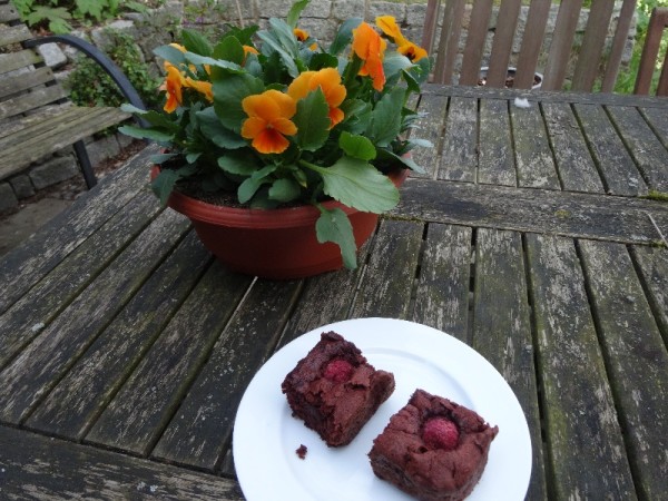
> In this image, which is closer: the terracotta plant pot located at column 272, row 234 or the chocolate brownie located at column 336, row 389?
The chocolate brownie.
